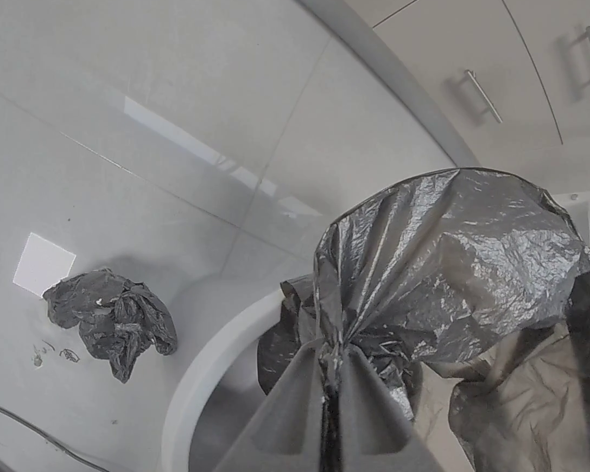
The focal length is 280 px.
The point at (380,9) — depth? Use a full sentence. The camera depth at the point at (380,9) is 36.8cm.
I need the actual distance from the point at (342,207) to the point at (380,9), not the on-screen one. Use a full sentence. The point at (342,207) and the point at (380,9) are 36.6cm apart.
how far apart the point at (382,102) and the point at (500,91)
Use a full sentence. The actual distance between the point at (382,102) and the point at (500,91) is close to 26.4cm.
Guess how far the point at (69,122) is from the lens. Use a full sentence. Along the camera's viewing axis, the point at (69,122) is 28.2cm out.
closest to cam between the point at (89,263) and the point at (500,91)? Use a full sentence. Of the point at (500,91) and the point at (89,263), the one nearer the lens is the point at (89,263).
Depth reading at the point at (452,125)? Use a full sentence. The camera depth at the point at (452,125) is 60.3cm.
